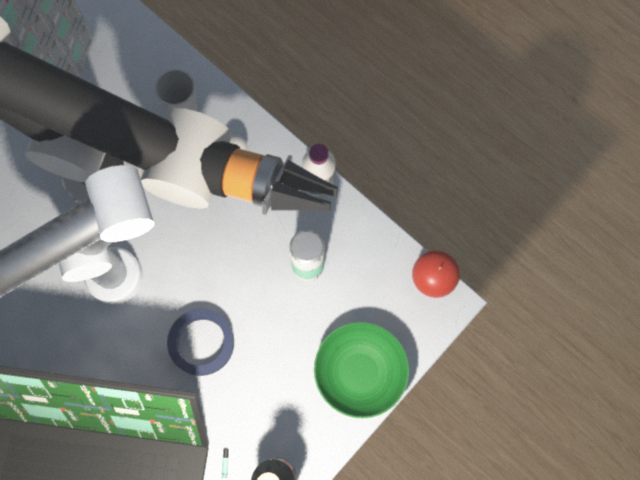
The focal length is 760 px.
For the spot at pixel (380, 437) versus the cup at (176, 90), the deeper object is the spot at pixel (380, 437).
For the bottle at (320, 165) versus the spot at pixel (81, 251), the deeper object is the bottle at (320, 165).
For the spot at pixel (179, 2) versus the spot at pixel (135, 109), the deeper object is the spot at pixel (179, 2).
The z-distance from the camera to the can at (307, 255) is 113 cm.
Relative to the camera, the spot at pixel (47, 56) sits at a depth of 121 cm.
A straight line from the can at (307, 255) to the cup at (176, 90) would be 40 cm long.
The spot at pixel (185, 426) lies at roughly 110 cm from the camera.
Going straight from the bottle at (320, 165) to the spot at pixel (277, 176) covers 11 cm.
